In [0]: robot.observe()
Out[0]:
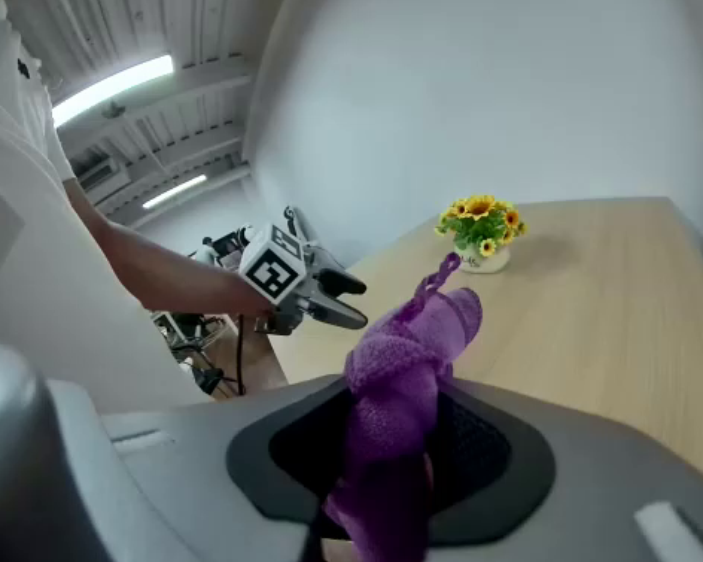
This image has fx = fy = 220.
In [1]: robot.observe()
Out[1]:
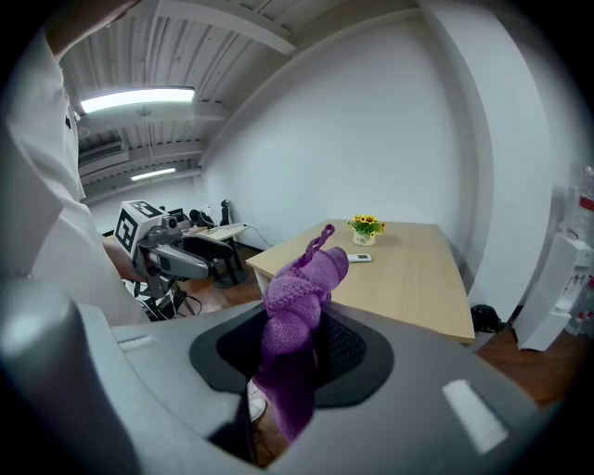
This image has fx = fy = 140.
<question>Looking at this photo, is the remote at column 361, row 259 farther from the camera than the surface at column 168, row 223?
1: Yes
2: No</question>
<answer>1: Yes</answer>
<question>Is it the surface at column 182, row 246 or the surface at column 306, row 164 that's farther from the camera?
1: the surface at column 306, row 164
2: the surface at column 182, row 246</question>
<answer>1: the surface at column 306, row 164</answer>
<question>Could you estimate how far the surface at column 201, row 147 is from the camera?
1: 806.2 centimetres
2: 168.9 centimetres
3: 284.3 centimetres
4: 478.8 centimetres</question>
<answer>3: 284.3 centimetres</answer>
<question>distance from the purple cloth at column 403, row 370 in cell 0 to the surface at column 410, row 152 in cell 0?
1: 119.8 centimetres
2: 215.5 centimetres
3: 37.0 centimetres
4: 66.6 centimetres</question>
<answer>1: 119.8 centimetres</answer>
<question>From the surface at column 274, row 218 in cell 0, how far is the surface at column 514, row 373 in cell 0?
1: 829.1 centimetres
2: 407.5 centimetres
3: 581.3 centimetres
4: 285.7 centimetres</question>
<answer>2: 407.5 centimetres</answer>
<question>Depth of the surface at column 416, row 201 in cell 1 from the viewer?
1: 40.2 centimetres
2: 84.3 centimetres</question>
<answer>2: 84.3 centimetres</answer>
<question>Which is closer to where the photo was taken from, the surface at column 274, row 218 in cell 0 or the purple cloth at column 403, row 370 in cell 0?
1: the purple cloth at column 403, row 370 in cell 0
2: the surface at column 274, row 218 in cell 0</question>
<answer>1: the purple cloth at column 403, row 370 in cell 0</answer>
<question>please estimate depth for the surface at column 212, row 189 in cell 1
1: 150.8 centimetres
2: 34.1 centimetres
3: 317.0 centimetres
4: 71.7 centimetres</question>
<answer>3: 317.0 centimetres</answer>
